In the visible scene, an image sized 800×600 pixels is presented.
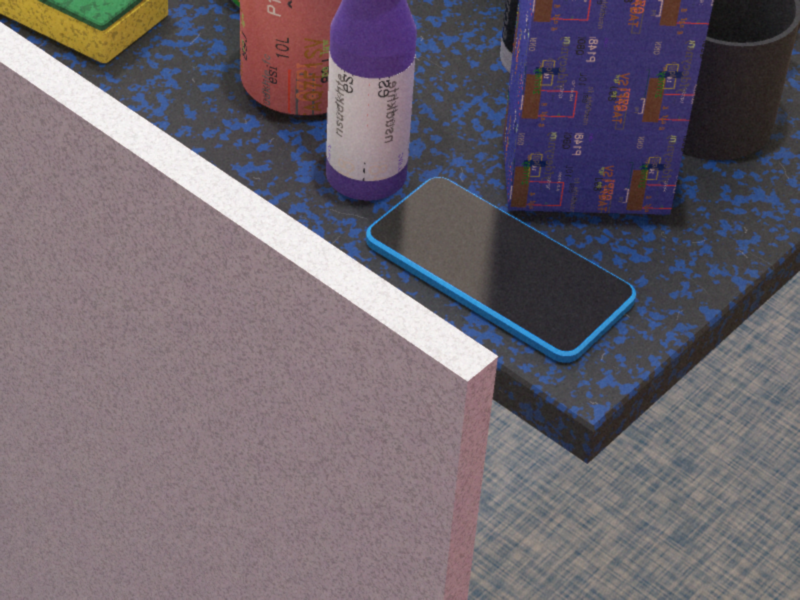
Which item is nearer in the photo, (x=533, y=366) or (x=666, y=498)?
(x=533, y=366)

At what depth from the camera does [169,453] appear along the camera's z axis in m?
1.065

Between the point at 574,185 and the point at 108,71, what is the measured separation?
29.6cm

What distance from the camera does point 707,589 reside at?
6.862ft

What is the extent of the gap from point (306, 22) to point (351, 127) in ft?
0.238

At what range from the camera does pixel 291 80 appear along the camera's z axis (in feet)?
3.764

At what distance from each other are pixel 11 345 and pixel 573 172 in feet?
1.103

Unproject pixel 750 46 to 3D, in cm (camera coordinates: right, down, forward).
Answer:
(19.6, -14.2, 110.4)

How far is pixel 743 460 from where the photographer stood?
2.219 meters

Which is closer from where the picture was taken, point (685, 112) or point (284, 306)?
point (284, 306)

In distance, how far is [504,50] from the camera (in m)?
1.209

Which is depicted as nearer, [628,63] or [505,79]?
[628,63]

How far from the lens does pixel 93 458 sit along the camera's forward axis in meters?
1.137

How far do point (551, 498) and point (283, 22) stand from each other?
3.734 ft

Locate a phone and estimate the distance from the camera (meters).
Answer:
(502, 268), 1.080 meters

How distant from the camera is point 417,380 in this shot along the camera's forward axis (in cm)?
85.9

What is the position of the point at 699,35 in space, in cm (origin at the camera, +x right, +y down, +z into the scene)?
(15.7, -13.9, 103.6)

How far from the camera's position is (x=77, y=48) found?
1.201m
